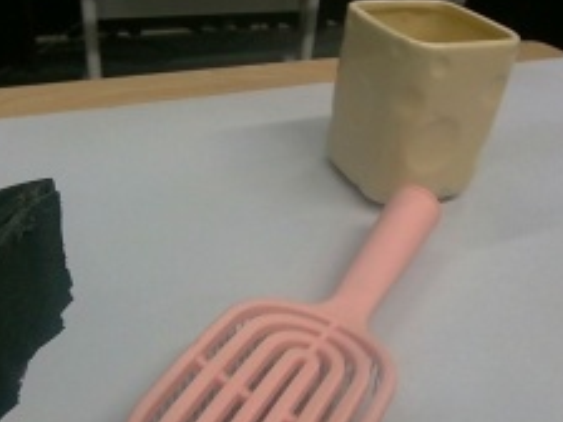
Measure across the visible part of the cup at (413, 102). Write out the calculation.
Actual span ≈ 9.7 cm
Opposite edges: (336, 89), (494, 116)
Span in pixels = √((494 - 336)² + (116 - 89)²) = 160 px
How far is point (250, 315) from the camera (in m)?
0.225
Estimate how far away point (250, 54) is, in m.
2.174
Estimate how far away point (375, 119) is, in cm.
32.2
